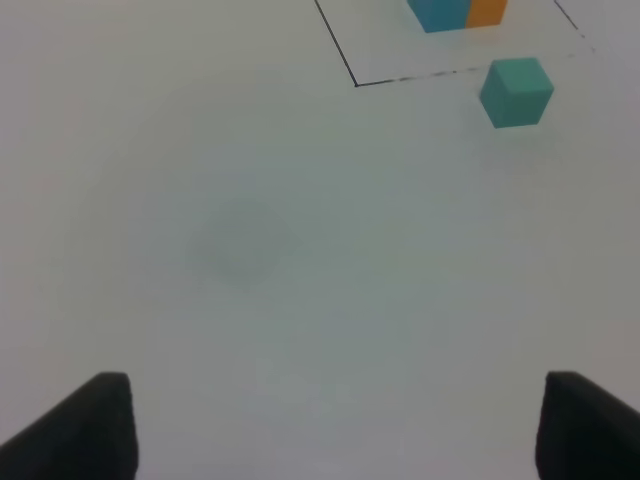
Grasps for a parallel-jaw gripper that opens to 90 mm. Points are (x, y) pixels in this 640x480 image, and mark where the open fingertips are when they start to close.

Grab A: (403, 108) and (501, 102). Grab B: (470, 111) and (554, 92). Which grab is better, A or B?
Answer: B

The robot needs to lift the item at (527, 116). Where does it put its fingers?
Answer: [[464, 106], [559, 95]]

